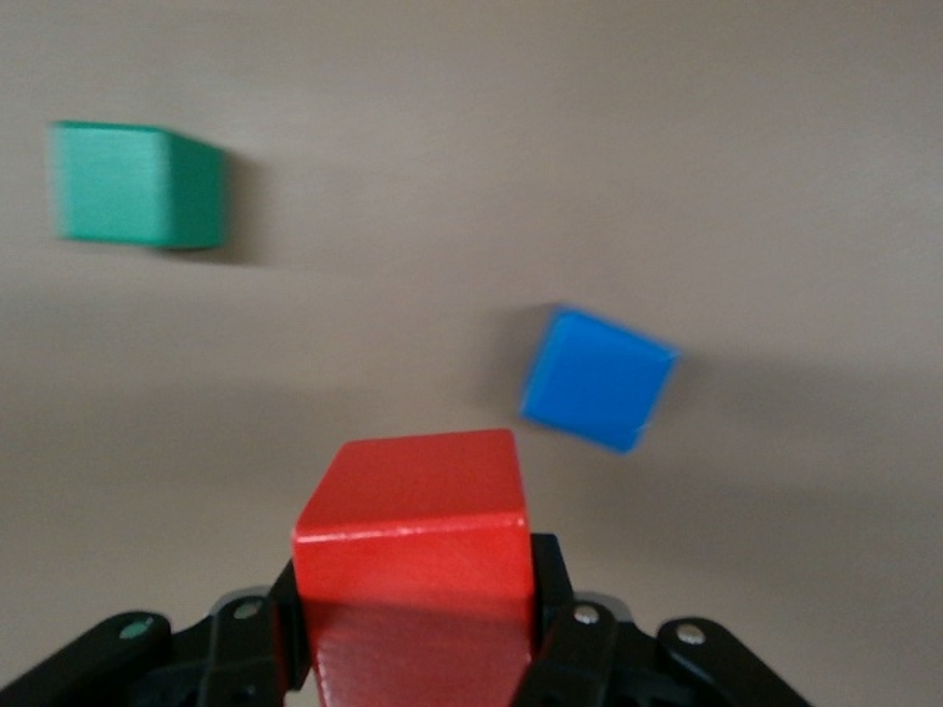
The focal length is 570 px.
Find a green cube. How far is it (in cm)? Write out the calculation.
Position in the image: (140, 183)
Edges: (136, 245), (143, 126)
Size in pixels = sqrt((143 - 136)^2 + (245 - 126)^2) = 119 px
Physical size: about 4.9 cm
Distance = focal length * physical size / size in pixels = 570 * 4.9 / 119 = 23.5 cm
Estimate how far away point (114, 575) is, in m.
0.332
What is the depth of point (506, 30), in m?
0.263
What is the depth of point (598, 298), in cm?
28.1
